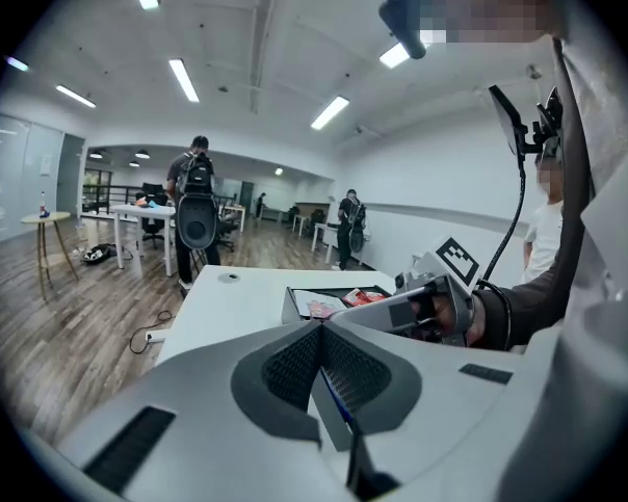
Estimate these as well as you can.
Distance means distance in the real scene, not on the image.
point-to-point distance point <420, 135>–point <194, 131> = 4.84 meters
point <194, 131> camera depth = 2.68 meters
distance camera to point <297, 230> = 5.72 meters
